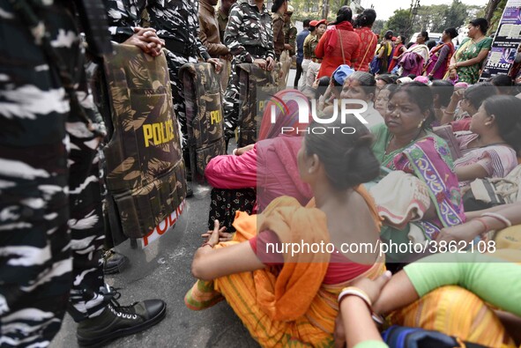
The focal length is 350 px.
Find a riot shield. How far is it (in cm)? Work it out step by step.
Position in the image: (142, 144)
Edges: (135, 47), (147, 233)
Apparent span = sqrt((147 - 135)^2 + (233 - 47)^2) = 186 px
Physical span: about 76.1 cm
Depth = focal length * physical span / apparent span = 350 * 76.1 / 186 = 143.2 cm
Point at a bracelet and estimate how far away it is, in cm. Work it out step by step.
Position in the image: (498, 218)
Edges: (484, 212), (511, 224)
Apparent span = sqrt((511 - 484)^2 + (224 - 212)^2) = 30 px
Physical span: about 10.7 cm
Depth = focal length * physical span / apparent span = 350 * 10.7 / 30 = 124.8 cm
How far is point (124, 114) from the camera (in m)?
1.362
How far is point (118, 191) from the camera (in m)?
1.420
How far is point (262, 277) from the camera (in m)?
1.264
